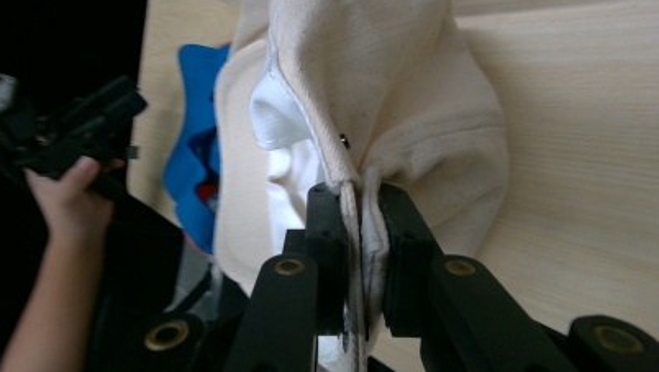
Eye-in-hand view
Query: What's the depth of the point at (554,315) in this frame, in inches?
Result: Approximately 6.6 inches
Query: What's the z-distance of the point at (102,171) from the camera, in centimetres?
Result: Approximately 41.2 centimetres
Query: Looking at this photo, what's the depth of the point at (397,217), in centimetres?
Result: Approximately 8.4 centimetres
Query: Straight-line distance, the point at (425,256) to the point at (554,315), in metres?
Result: Approximately 0.135 metres
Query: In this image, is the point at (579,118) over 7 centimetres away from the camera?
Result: Yes
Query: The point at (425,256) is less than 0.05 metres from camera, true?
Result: No
